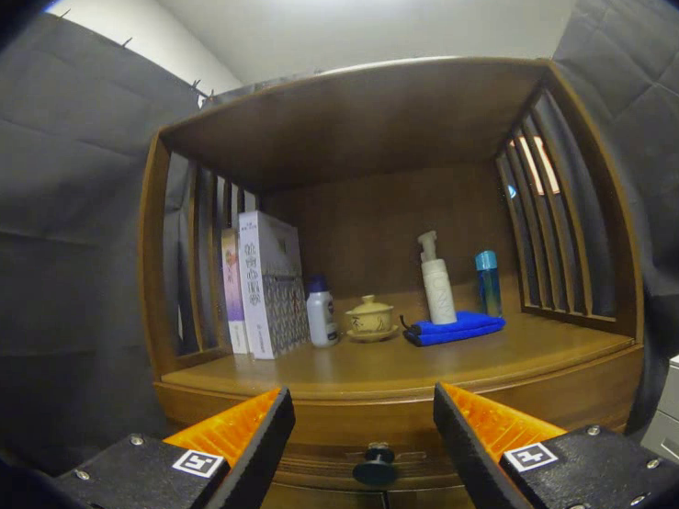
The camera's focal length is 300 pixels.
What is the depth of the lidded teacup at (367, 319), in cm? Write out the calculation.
Real size ≈ 7.4 cm
Edges: (347, 323), (392, 315)
Size in the image = sqrt((392 - 347)^2 + (323 - 315)^2) = 46 px
Distance = focal length * real size / size in the image = 300 * 7.4 / 46 = 48.3 cm
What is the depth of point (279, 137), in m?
0.408
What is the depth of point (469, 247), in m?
0.572
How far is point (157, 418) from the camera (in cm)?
64.7
